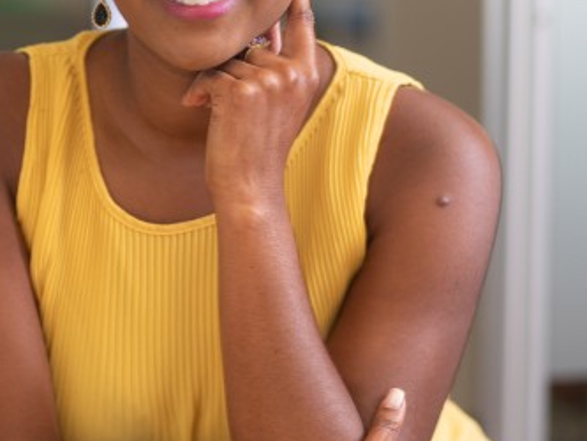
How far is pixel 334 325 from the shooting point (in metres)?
1.81

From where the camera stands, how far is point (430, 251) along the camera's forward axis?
1733 millimetres

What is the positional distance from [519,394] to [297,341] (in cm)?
192

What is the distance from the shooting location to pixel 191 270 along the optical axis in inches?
71.1

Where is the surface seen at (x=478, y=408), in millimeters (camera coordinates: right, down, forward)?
(358, 364, 3541)

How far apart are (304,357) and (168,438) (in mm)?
230

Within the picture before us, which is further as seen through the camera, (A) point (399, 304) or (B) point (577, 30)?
(B) point (577, 30)

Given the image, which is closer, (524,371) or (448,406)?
(448,406)

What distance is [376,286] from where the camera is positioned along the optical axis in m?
1.73

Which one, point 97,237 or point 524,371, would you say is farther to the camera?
point 524,371

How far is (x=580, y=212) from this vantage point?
3.52m

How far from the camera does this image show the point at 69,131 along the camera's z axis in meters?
1.86

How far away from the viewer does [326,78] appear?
1870 millimetres

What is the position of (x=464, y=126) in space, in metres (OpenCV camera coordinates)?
(0.17, -0.10, 1.83)

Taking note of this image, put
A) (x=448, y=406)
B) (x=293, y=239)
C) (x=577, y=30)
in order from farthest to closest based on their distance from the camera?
(x=577, y=30)
(x=448, y=406)
(x=293, y=239)

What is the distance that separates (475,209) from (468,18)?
179cm

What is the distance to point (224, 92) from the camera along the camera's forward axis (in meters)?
1.70

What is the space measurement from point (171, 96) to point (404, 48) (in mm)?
1812

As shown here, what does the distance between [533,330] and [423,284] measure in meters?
1.80

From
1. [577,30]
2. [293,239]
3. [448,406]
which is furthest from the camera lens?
[577,30]

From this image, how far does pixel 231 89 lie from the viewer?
1.70 m

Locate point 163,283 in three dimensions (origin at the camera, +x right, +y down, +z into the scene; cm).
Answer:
(-13, 6, 180)

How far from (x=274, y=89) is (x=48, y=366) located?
35cm
